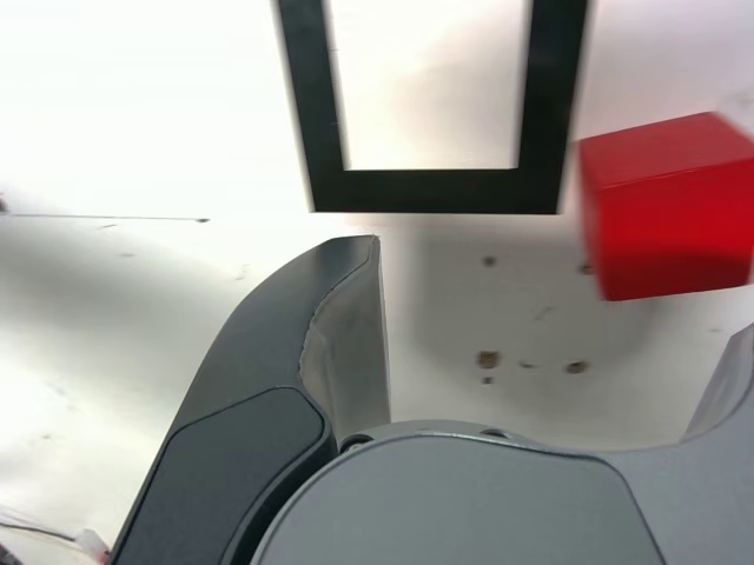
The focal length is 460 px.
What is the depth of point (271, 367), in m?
0.079
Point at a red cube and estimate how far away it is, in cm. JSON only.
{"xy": [666, 206], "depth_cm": 12.0}
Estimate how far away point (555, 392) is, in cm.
22.3
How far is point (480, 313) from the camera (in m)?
0.205
